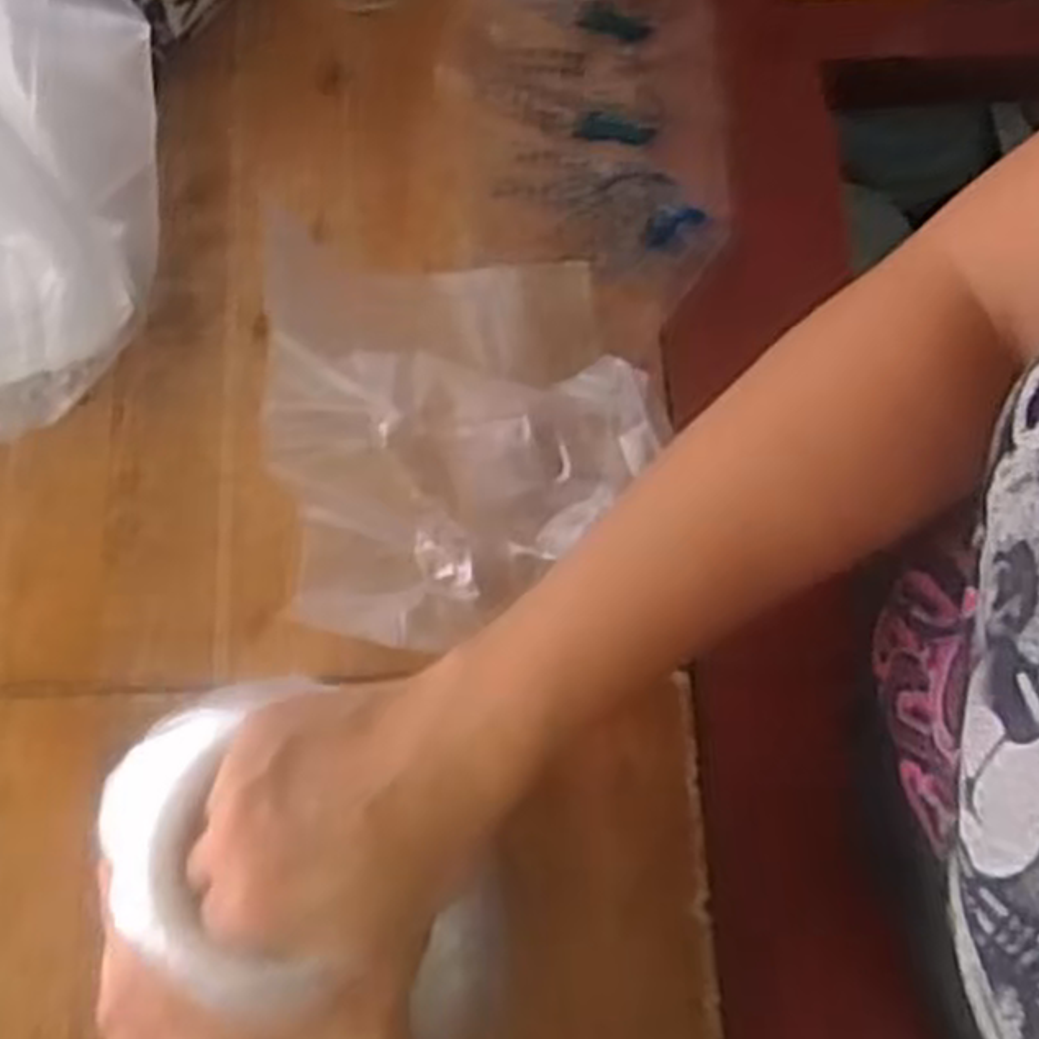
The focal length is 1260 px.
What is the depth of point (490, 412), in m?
0.503
